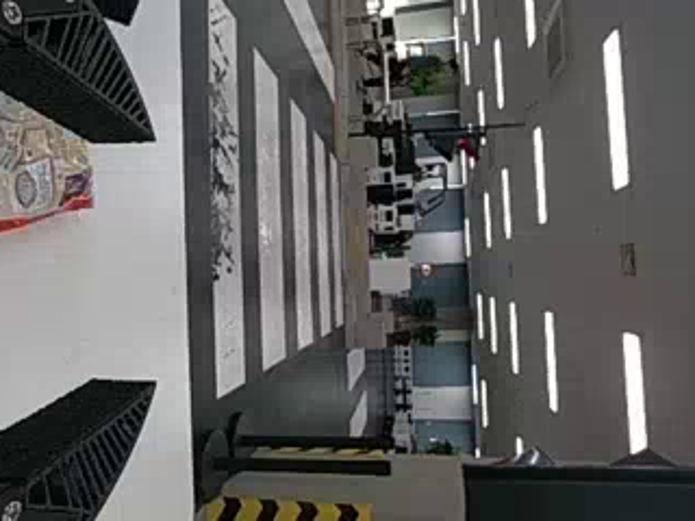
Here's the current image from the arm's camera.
Give the depth of the point at (279, 77) relative to the camera.
approximately 3.86m

camera distance: the point at (296, 352) less than the point at (192, 346)? (Y/N)
N

If I'm looking through this camera, how far away is the point at (368, 189)?
approximately 9.47m

